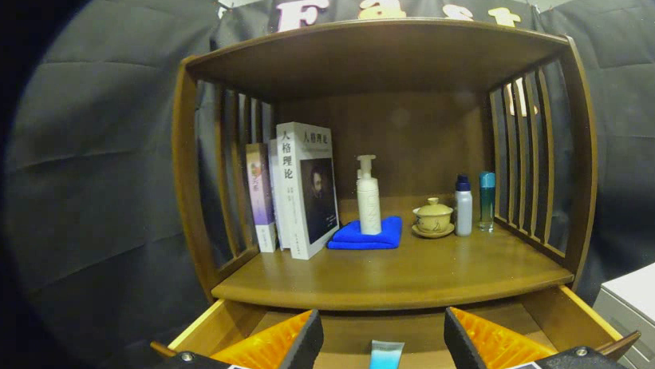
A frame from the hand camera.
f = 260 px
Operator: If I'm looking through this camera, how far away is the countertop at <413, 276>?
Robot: 32.9 centimeters
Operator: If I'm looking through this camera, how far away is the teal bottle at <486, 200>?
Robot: 46.9 centimeters
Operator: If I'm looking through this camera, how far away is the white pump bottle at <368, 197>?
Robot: 51.1 centimeters
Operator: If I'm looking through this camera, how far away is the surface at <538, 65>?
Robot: 27.9 centimeters
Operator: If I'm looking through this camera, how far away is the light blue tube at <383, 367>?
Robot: 25.0 centimeters
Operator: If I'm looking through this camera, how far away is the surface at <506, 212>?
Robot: 48.4 centimeters
